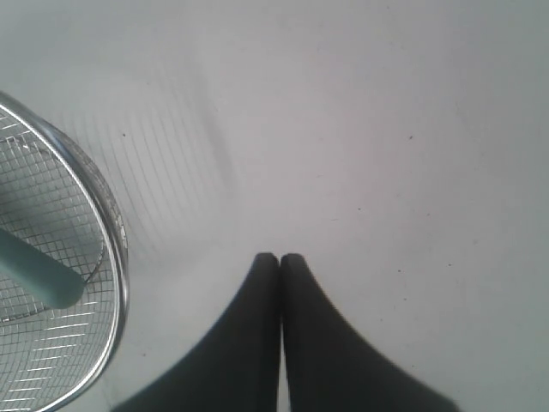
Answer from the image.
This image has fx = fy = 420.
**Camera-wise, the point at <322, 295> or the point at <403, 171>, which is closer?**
The point at <322, 295> is nearer the lens.

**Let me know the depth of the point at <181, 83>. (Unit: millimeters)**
I'd estimate 234 mm.

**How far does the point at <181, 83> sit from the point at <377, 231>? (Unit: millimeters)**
I'd say 135 mm.

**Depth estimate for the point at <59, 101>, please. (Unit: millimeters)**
250 mm from the camera.

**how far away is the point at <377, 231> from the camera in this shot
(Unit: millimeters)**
Estimated at 233 mm.

